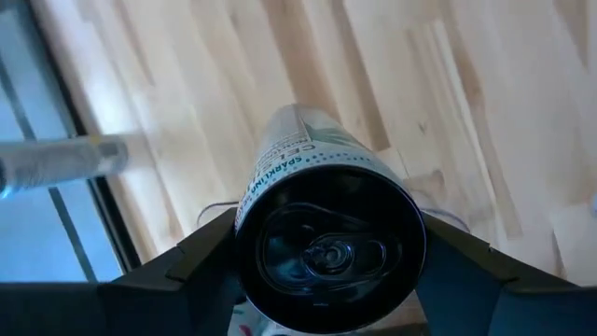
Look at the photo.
I'd like the distance from the camera to the soda can near [327, 234]. -> Somewhere near 8.1 centimetres.
Estimate the camera's range to the surface at [445, 181]. -> Approximately 33.5 centimetres.
the camera and the surface at [286, 33] more than 20 centimetres apart? Return a boolean. -> true
